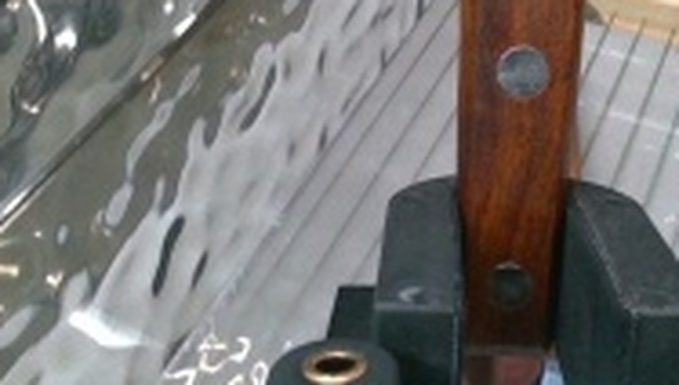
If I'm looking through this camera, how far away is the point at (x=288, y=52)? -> The depth of the point at (x=288, y=52) is 192 millimeters.
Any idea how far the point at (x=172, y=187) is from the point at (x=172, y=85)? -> In the real scene, the point at (x=172, y=187) and the point at (x=172, y=85) are separated by 23 millimeters, point to point.
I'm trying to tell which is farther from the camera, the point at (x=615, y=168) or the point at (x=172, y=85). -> Measured from the camera, the farther of the point at (x=615, y=168) and the point at (x=172, y=85) is the point at (x=615, y=168).
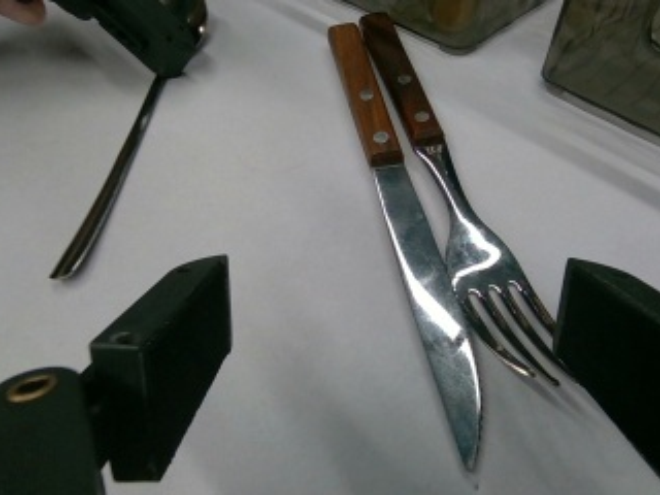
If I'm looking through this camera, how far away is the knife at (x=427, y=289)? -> The depth of the knife at (x=427, y=289) is 138 millimeters.
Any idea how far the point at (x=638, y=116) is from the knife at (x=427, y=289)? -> In the real scene, the point at (x=638, y=116) and the knife at (x=427, y=289) are separated by 114 millimeters, point to point.
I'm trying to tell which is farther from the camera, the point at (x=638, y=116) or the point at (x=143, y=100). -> Measured from the camera, the farther of the point at (x=638, y=116) and the point at (x=143, y=100) is the point at (x=143, y=100).
